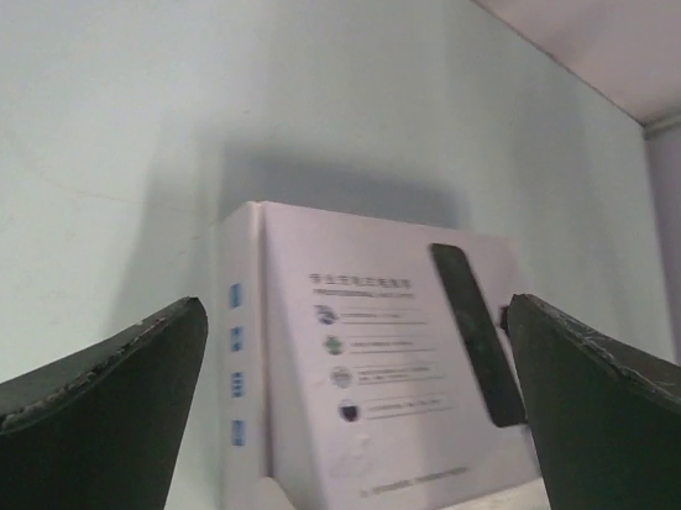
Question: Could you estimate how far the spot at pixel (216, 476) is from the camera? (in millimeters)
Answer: approx. 353 mm

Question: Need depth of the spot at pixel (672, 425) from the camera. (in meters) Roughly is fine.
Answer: approx. 0.07 m

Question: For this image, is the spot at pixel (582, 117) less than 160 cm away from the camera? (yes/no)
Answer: yes

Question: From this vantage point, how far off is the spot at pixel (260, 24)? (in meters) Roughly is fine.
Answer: approx. 0.45 m

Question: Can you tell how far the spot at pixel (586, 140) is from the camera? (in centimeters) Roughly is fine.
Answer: approx. 75 cm

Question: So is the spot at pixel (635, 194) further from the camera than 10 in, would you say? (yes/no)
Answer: yes

